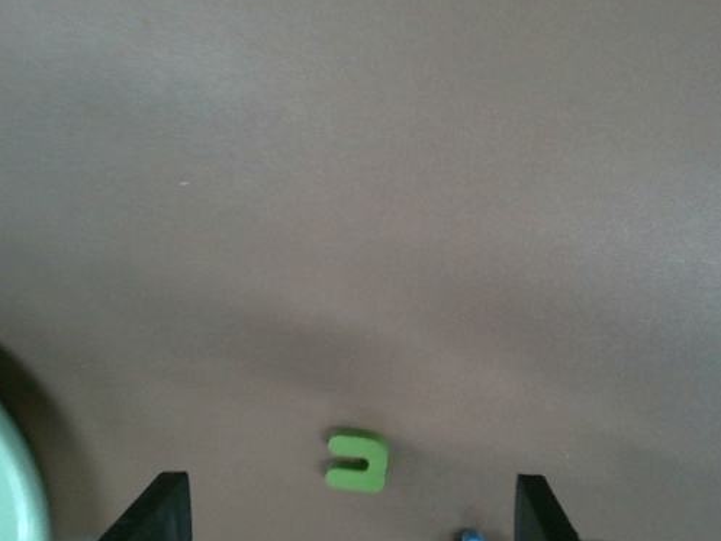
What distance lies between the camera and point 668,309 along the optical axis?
0.210 metres

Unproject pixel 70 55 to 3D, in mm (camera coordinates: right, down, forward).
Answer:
(-110, -81, 221)

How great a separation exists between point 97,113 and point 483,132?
0.148m

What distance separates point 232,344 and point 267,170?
0.071 meters

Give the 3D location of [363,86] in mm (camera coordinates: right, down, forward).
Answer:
(1, -68, 211)

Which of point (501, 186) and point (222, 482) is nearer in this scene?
point (501, 186)

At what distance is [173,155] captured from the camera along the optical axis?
222 millimetres

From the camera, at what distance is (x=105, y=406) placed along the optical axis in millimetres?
239

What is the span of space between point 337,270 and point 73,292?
0.109 m

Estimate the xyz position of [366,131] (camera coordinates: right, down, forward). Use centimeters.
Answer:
(0.2, -5.2, 21.3)

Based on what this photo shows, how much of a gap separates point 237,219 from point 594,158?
0.137 meters

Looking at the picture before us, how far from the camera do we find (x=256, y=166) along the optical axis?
21.9cm

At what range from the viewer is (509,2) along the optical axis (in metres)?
0.201

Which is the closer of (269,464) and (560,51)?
(560,51)

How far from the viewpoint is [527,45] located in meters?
0.203

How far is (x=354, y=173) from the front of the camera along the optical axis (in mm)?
215

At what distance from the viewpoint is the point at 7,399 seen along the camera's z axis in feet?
0.797

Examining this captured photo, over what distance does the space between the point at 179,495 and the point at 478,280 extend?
129 mm

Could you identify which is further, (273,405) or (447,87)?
(273,405)

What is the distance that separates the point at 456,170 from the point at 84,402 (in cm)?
18.1

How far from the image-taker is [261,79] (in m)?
0.215
